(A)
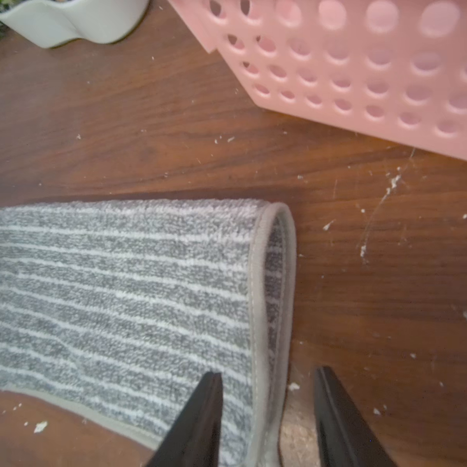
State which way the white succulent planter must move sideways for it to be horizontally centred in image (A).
Right.
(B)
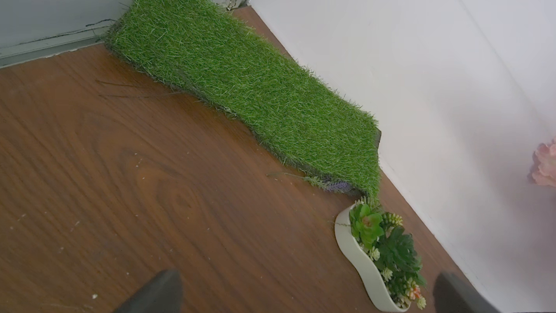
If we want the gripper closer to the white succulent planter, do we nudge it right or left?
Right.
